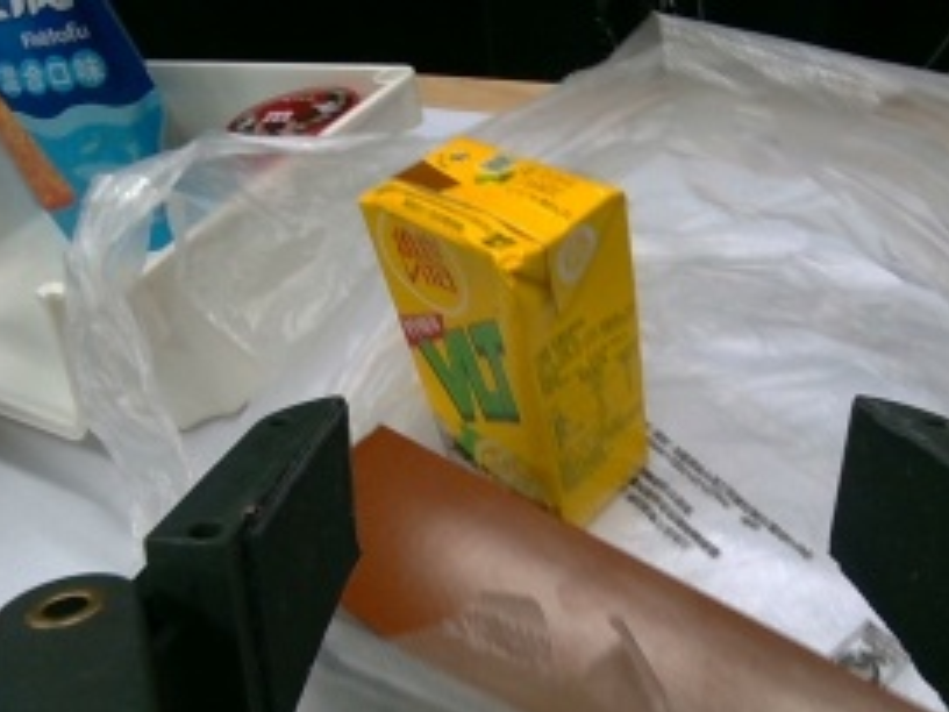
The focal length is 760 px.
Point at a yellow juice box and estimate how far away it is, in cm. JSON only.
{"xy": [532, 322], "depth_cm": 18.8}
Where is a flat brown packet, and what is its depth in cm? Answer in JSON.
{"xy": [612, 664], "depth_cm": 15.2}
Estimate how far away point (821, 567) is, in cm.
22.2
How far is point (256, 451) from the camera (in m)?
0.083
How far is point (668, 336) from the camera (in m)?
0.301
